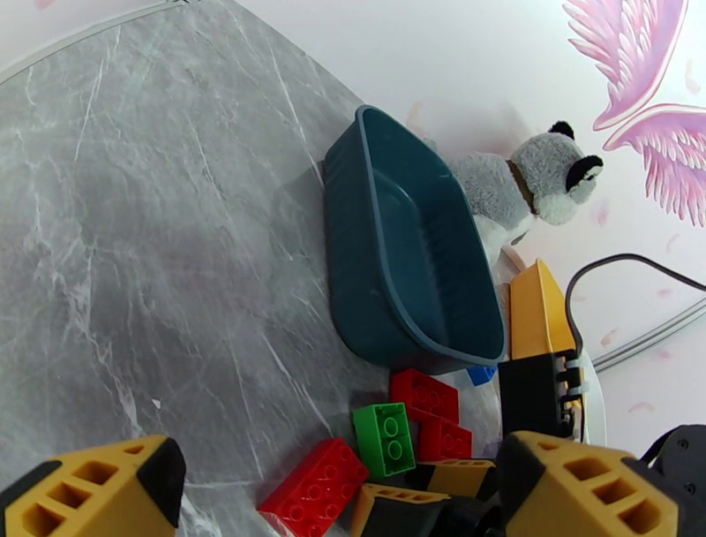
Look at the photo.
**The teal tub at (406,264) stays put; to reach it, must the green brick at (386,438) move farther from the camera or closer to it?**
Farther.

**Looking from the teal tub at (406,264) in the image, is the green brick at (386,438) up or down?**
Down.

**Image-space vertical direction needed to move the teal tub at (406,264) onto the red bricks: up or down?**
Down.

**Should a helper move the teal tub at (406,264) left or right, as seen here, to put it in line with the gripper?**
Left.

**Please indicate whether the green brick at (386,438) is to the right or left of the gripper jaws in the image.**
Right.

**To avoid the red bricks, does the gripper go right or left?**
Left.

